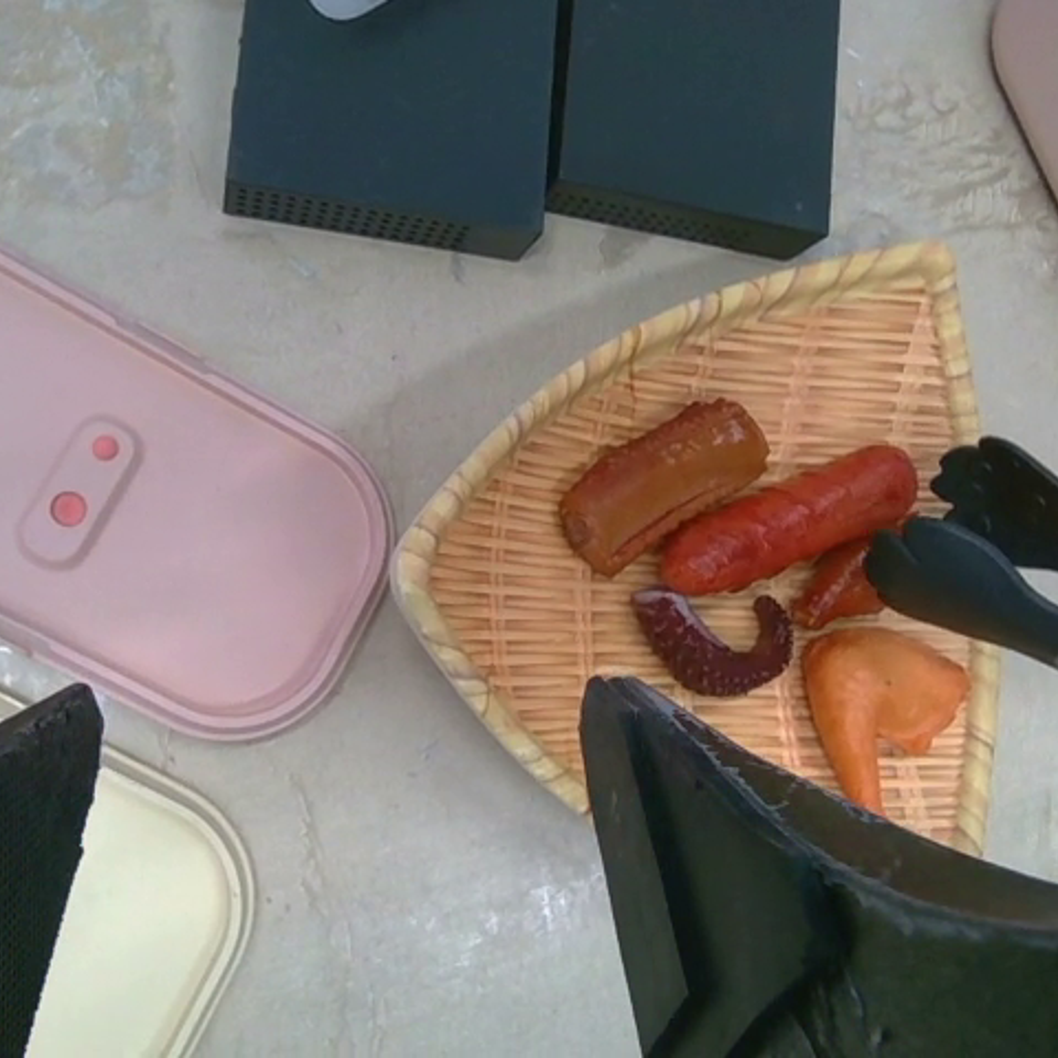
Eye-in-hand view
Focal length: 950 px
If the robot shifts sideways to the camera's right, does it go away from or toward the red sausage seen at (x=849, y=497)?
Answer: toward
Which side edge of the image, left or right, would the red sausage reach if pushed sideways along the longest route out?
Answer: left
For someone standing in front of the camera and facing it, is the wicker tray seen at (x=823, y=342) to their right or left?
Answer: left
